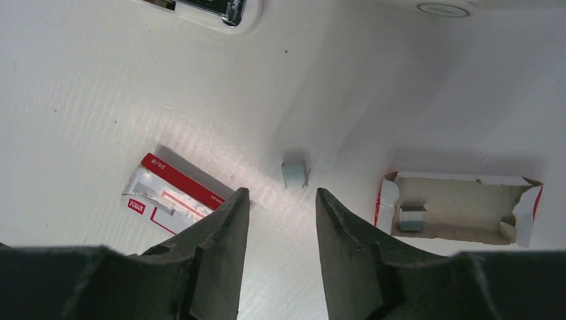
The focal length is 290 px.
How far into the scene is the open cardboard tray @ (x=461, y=200), counting from the camera? Round it.

16cm.

What's the distance between the open cardboard tray @ (x=461, y=200) and pixel (x=171, y=219)? Round it.

17cm.

Please verify whether the lens is less than 8cm from the white table @ (x=99, y=101). (Y/N)

N.

Pixel (x=302, y=159) is how far from the camera? Round it.

16cm.

Between the white table @ (x=99, y=101) and pixel (x=254, y=31), how far is it? Round it.

10cm.

What depth does the camera see pixel (x=479, y=174) at? Round it.

15cm.

